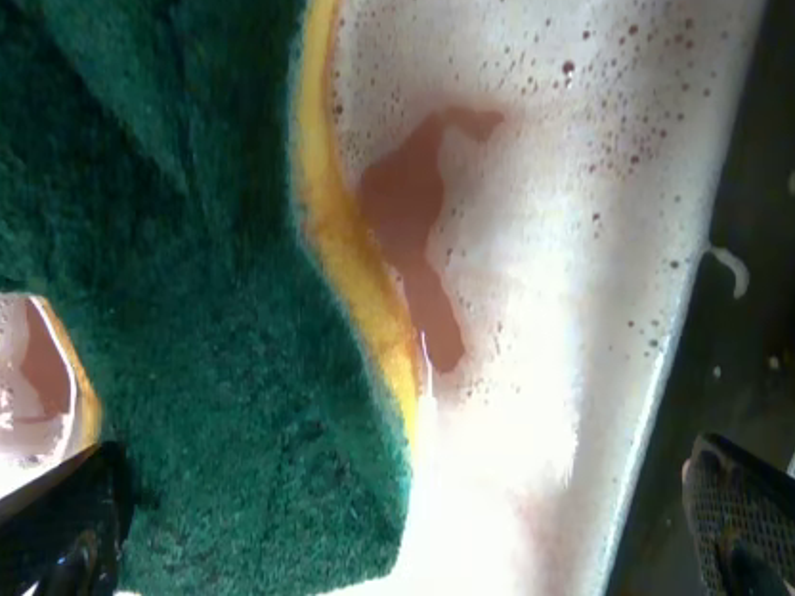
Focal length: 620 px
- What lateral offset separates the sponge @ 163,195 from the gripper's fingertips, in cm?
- Left 3.3 cm
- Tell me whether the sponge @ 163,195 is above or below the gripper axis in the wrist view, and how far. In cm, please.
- Up 4.2 cm
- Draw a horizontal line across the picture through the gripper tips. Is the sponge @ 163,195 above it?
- Yes
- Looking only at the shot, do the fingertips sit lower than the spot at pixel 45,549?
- No
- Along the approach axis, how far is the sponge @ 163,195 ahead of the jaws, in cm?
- 0.8 cm
